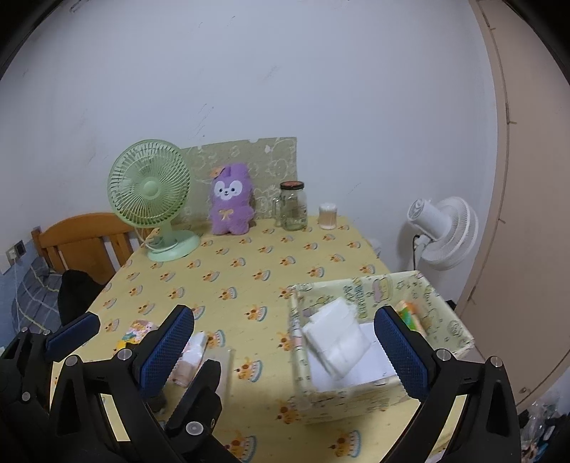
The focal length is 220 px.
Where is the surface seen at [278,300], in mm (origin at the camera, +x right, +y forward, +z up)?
(-9, 402, -102)

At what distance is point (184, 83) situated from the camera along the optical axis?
0.529 m

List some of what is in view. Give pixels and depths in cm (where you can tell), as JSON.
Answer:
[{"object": "green desk fan", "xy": [150, 199], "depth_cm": 43.1}, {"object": "patterned green board", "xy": [271, 160], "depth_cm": 69.0}, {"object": "pinkish door", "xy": [527, 214]}, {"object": "glass jar", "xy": [293, 207]}, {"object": "purple plush rabbit", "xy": [230, 205], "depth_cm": 63.6}, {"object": "bench", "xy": [89, 228]}]

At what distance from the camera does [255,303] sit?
397mm

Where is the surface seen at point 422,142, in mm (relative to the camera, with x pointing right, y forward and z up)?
(551, 672, 408)

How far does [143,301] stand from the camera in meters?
0.398

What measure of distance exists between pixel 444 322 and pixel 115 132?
1041 millimetres

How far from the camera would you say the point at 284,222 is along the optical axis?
67.6 centimetres

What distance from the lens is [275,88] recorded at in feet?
1.885

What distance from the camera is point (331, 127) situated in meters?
0.647

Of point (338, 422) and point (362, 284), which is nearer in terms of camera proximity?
point (338, 422)

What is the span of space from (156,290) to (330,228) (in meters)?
0.521

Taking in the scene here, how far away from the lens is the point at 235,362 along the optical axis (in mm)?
283

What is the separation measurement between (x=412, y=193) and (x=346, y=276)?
1.891 feet

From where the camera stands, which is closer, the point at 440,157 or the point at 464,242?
the point at 464,242

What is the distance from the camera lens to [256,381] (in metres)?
0.253

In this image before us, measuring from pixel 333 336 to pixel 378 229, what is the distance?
69.1cm

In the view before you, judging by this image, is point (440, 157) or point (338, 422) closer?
point (338, 422)
